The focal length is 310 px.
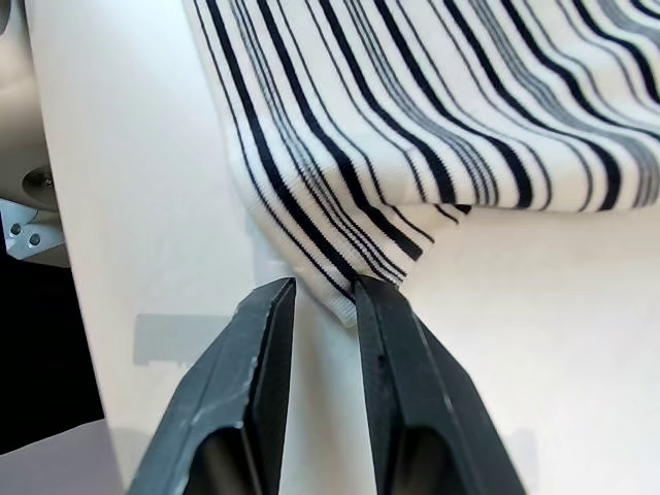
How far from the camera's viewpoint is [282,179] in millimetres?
101

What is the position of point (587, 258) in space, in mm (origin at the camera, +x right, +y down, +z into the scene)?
(88, -3, 106)

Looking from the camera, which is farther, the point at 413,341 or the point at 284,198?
the point at 284,198

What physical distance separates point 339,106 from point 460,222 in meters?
0.058

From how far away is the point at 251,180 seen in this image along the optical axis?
0.346 ft

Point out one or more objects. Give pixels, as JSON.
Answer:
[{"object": "hem", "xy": [352, 293]}]

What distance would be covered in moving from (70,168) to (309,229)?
0.102 metres

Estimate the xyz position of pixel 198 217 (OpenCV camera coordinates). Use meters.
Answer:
(-0.046, -0.018, 0.112)

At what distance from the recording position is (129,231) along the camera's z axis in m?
0.116

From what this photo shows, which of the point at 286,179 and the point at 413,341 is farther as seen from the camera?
the point at 286,179

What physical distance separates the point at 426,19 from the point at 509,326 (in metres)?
0.113

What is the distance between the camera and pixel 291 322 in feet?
0.295

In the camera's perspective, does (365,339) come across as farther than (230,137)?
No

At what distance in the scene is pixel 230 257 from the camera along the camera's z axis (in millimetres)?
109

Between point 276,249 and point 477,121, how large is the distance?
8.1 centimetres

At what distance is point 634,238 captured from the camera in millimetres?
106

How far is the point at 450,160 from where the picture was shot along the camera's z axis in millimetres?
97

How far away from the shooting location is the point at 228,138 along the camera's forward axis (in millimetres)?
111
